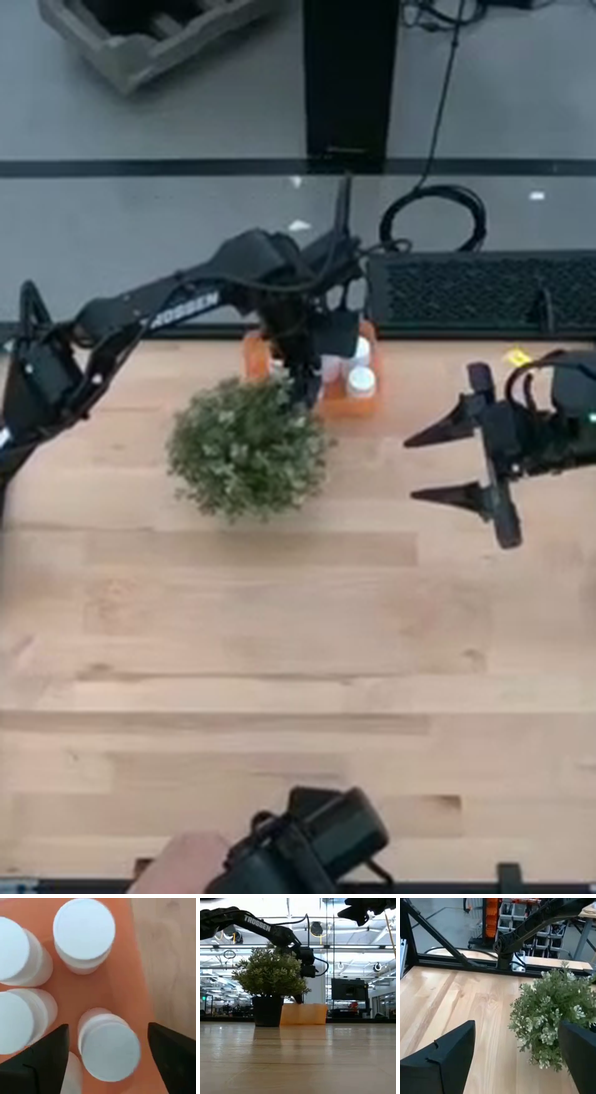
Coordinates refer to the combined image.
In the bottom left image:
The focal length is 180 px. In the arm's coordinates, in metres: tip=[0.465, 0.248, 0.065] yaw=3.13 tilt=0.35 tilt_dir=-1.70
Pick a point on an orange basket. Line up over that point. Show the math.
Orange basket: pixel (125, 979)
Going straight down, the gripper lands at: (107, 1028)
Error right in the picture ≈ 0.025 m
Error up in the picture ≈ 0.037 m
Picture right, in the arm's axes = (cos(yaw), sin(yaw)) = (cos(3.13), sin(3.13)) = (-1.000, 0.012)
Picture up, in the arm's axes = (-sin(yaw), cos(yaw)) = (-0.012, -1.000)
Move = error right × picture right + error up × picture up = 0.025 × (-1.000, 0.012) + 0.037 × (-0.012, -1.000) = (-0.025, -0.037) m
Goal = tip + move = (0.465, 0.248) + (-0.025, -0.037) = (0.440, 0.211) m
Distance to move = √((-0.025)² + (-0.037)²) = 0.045 m
Lined up before the move (within 0.02 m)? 0.045 ≥ 0.02, so no
